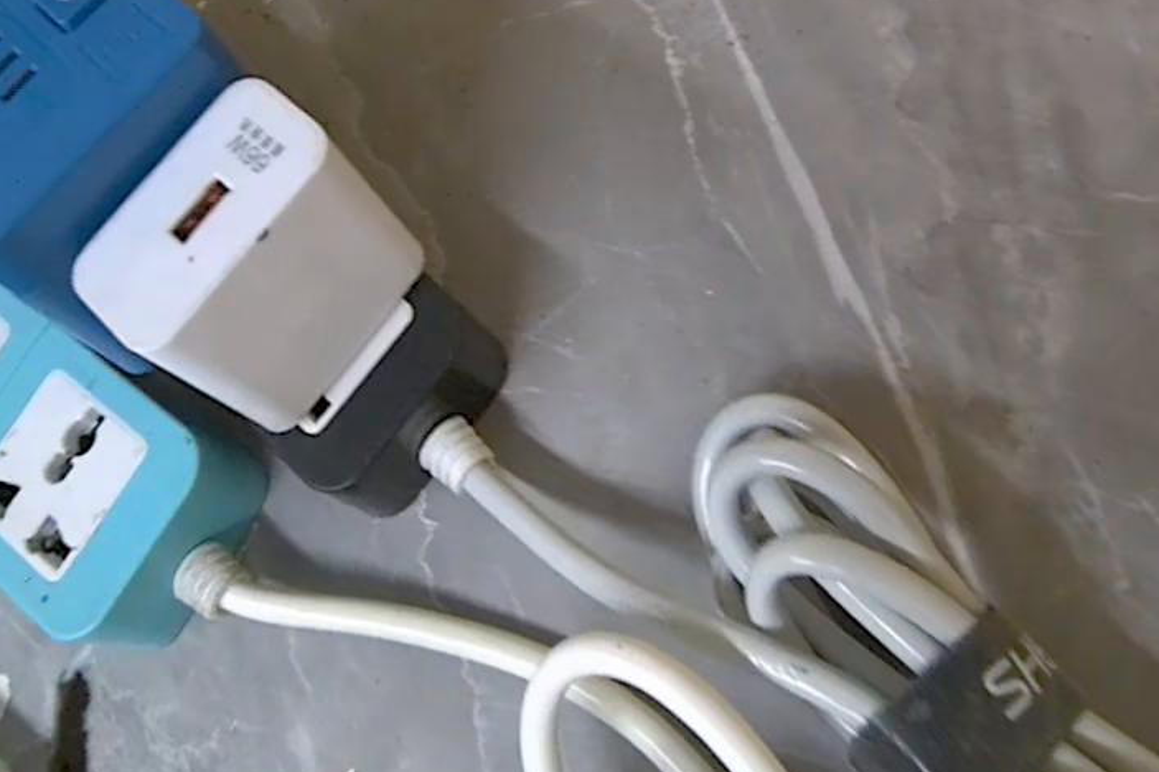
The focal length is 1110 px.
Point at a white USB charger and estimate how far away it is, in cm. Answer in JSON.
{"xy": [258, 251], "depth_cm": 19.6}
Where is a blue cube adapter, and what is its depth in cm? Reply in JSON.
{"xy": [27, 86], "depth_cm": 20.3}
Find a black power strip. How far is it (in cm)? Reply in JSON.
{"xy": [398, 408], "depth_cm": 23.3}
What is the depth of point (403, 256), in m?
0.225
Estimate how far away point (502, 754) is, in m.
0.239
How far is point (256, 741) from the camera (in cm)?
25.1
